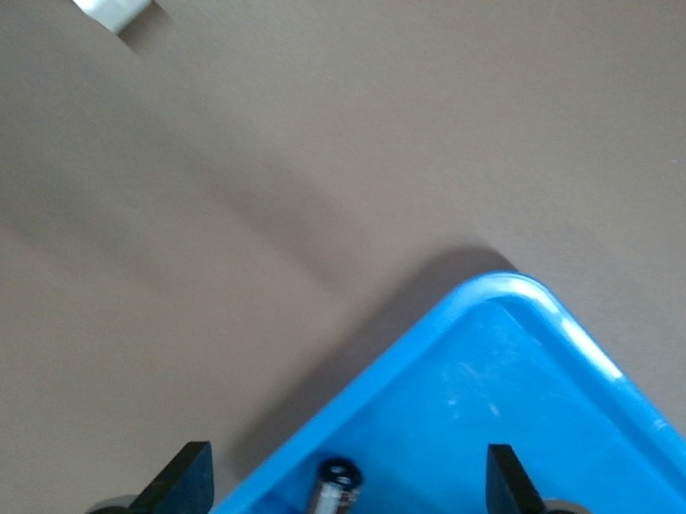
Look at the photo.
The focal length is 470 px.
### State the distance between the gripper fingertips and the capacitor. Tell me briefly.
About 0.127 m straight-line.

